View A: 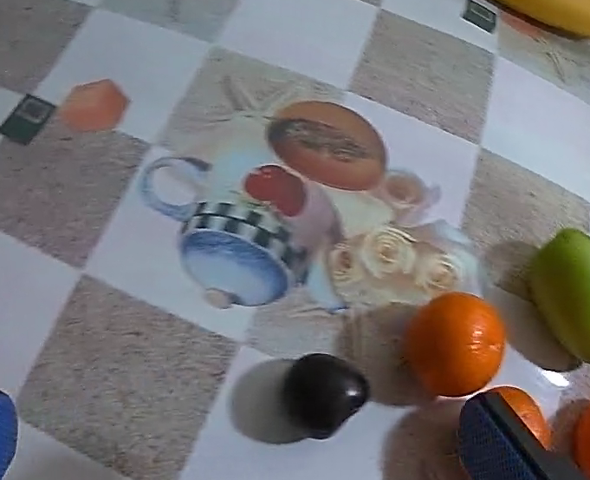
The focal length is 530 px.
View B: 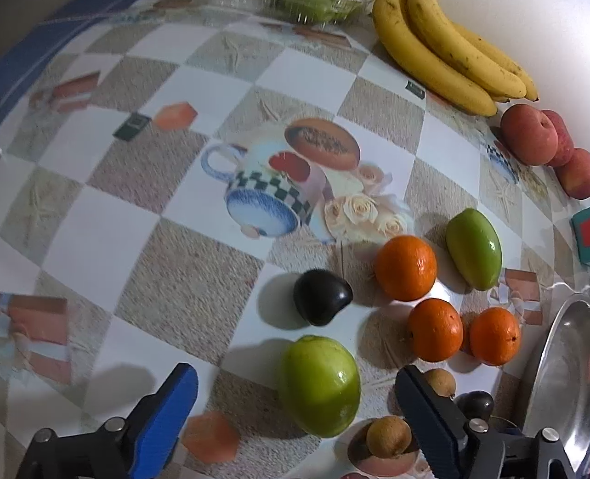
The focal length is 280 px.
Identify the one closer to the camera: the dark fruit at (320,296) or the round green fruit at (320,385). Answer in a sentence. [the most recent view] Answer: The round green fruit is closer.
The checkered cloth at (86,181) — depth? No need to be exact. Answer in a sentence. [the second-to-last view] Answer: It's roughly 204 millimeters from the lens.
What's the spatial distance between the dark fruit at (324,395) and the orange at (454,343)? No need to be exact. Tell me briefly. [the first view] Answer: Best guess: 46 millimeters.
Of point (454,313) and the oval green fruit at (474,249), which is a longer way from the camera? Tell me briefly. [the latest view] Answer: Farther: the oval green fruit at (474,249)
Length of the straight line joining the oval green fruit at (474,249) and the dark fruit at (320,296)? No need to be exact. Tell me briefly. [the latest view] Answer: Roughly 103 millimeters.
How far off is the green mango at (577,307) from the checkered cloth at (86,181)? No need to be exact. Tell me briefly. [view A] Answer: About 201 millimeters.
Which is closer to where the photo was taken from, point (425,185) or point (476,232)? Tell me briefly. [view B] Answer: Point (476,232), it seems.
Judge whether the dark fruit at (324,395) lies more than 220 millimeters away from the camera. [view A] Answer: no
